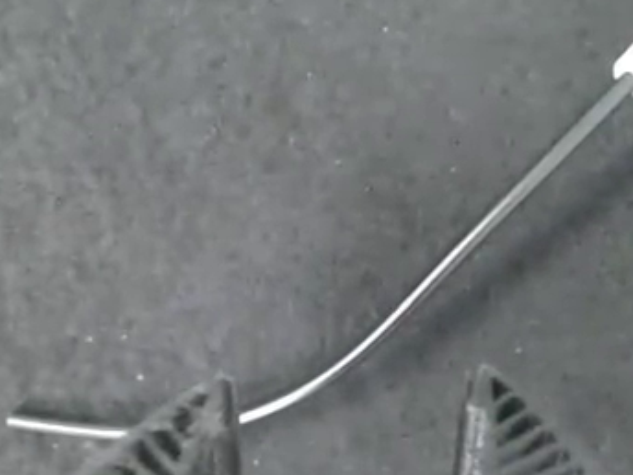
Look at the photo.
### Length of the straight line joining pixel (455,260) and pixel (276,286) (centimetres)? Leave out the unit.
3.3

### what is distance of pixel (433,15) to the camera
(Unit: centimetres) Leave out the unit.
15.1

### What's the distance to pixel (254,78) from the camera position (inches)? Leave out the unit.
6.1

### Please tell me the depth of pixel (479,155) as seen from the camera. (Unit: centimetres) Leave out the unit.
14.9

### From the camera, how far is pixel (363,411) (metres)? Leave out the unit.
0.149

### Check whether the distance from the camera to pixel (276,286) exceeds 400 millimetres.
No

